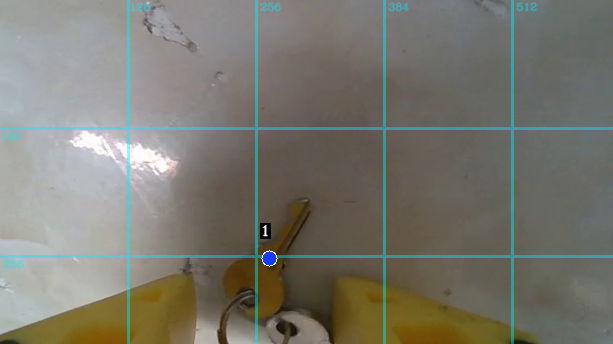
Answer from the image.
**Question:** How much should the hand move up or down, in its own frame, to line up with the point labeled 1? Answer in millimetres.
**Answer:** 9 millimetres up

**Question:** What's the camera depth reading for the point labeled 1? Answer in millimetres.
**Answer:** 91 millimetres

